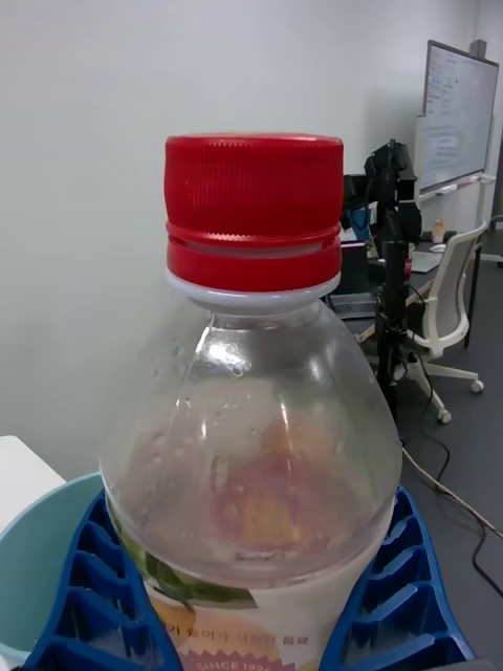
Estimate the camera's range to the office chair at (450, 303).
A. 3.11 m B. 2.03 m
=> B
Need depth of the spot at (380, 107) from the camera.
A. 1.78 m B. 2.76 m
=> B
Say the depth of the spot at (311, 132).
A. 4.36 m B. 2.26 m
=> B
